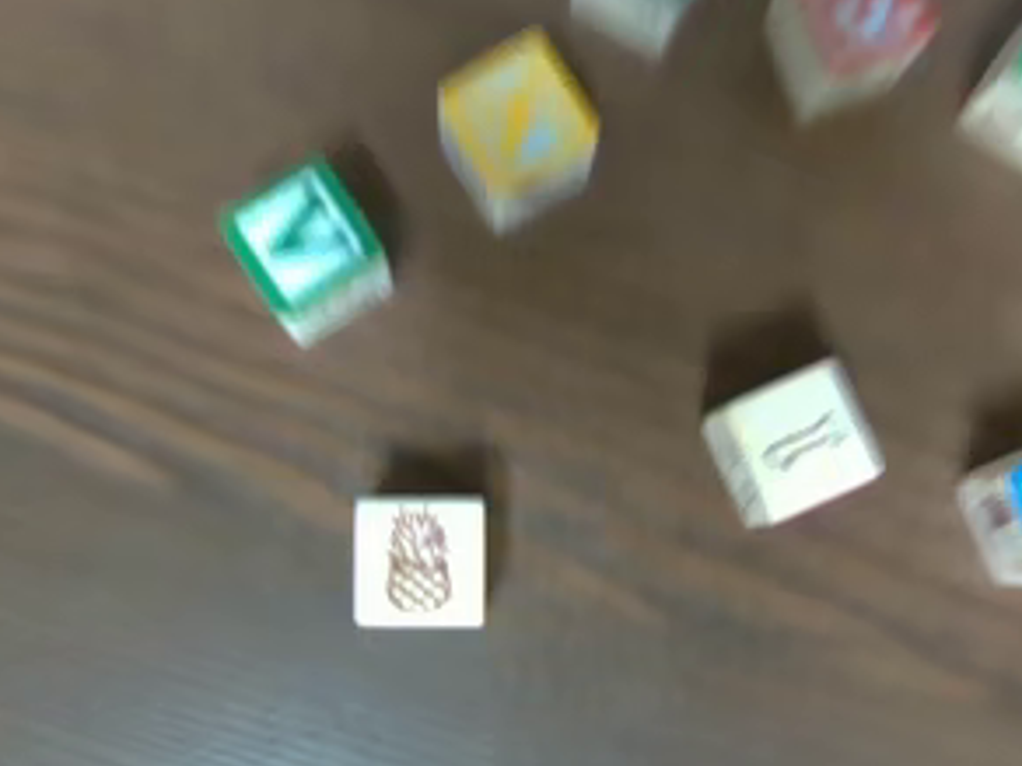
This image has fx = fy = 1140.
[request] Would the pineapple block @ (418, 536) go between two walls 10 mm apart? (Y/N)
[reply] N
